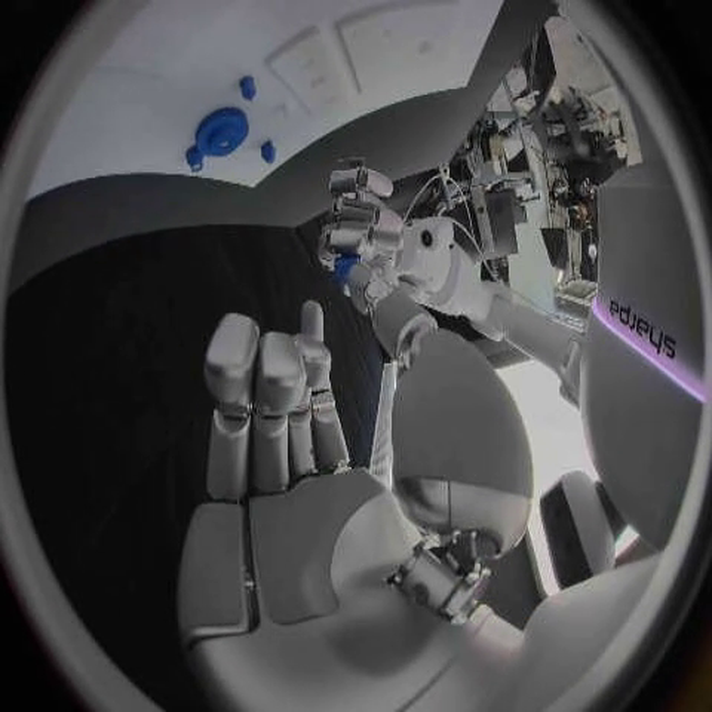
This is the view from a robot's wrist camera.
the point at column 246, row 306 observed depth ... 87.3 centimeters.
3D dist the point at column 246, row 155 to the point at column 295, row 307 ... 116.2 centimeters.
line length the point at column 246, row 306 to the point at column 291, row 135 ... 77.3 centimeters.
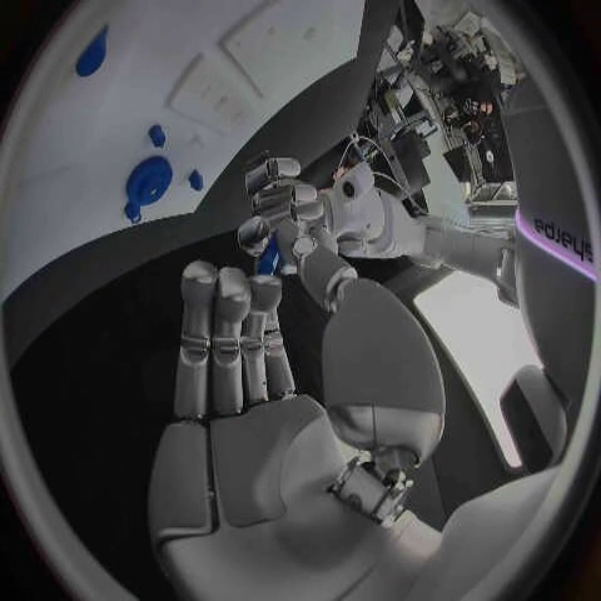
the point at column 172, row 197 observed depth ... 21.3 centimeters.
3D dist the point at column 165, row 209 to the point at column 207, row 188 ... 9.0 centimeters.
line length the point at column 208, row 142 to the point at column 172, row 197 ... 9.8 centimeters.
